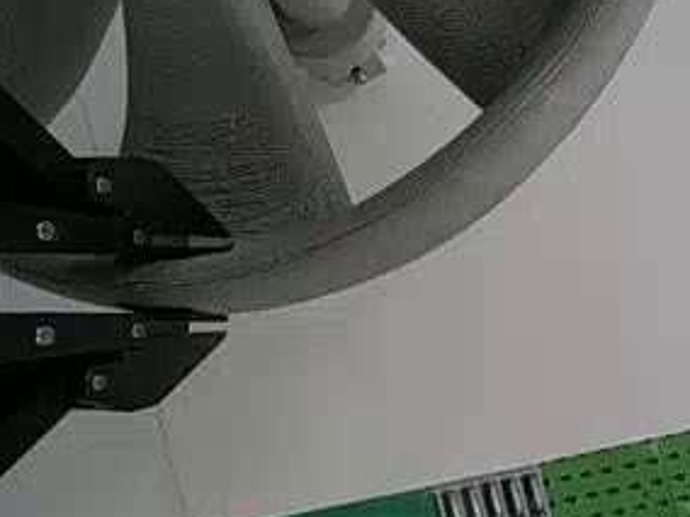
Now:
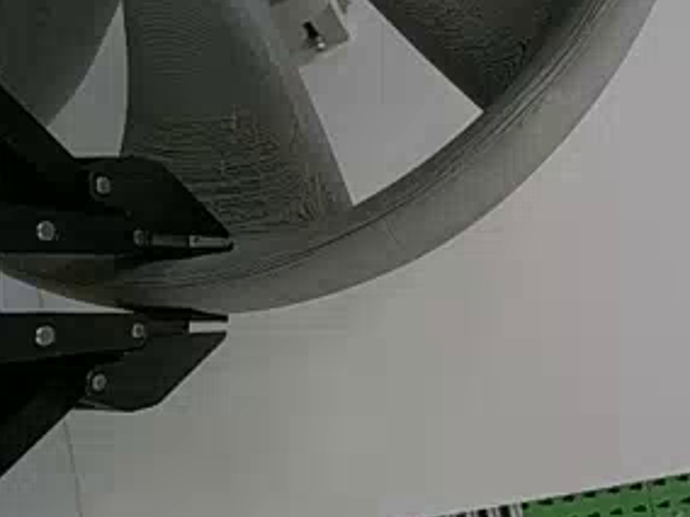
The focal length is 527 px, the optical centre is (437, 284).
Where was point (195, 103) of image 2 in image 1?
moved
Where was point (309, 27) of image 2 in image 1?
[356, 69]
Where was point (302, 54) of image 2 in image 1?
[346, 86]
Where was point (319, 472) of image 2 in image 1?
[377, 440]
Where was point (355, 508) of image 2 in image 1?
[409, 469]
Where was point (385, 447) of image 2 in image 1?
[432, 417]
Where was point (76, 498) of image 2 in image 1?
[173, 471]
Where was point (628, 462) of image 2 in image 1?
[638, 421]
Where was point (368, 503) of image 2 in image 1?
[420, 465]
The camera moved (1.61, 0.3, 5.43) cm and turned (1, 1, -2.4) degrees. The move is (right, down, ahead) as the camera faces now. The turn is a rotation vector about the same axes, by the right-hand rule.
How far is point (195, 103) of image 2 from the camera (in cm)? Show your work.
Same point in image 1: it moved, so can't triangulate
Estimated depth ~ 15.1 cm
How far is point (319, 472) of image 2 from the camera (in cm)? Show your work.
Same point in image 1: (377, 440)
Lens distortion: small
Without the rotation = (377, 440) rotated by (-1, -1, 2.4) degrees = (361, 448)
Disparity in x = 361 - 319 = 42 px
Pixels from centre = 361 - 437 = -76 px
Depth = (focal length * move right - pixels from centre * move ahead) / disparity = (527 * 1.61 - (-76) * 5.43) / 42 = (848.47 - (-412.68)) / 42 = 1261.15 / 42 = 30.0 cm
